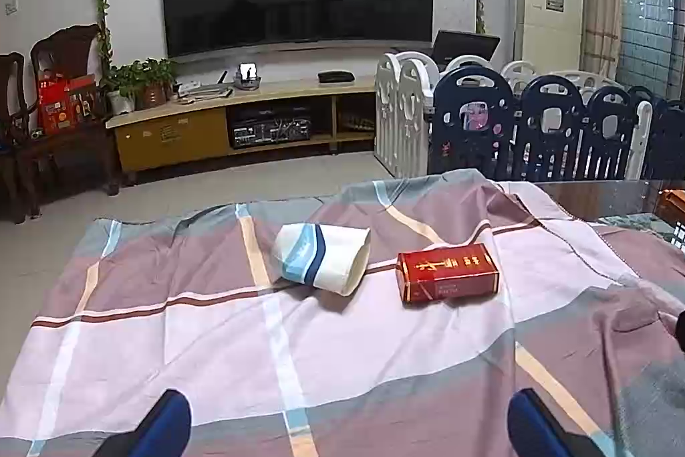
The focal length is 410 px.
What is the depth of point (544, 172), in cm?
162.7
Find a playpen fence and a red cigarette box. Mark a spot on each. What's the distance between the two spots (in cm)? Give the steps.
Playpen fence: at (538, 125), depth ≈ 149.0 cm
Red cigarette box: at (448, 272), depth ≈ 37.1 cm
Difference across the image ≈ 94.5 cm
Depth difference = 149.0 − 37.1 = 111.9 cm
Total distance = √(difference across the image² + depth difference²) = √(94.5² + 111.9²) = 146.5 cm
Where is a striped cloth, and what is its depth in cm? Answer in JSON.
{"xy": [297, 419], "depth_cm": 27.1}
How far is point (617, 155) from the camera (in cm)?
163.9
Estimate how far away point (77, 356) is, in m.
0.313
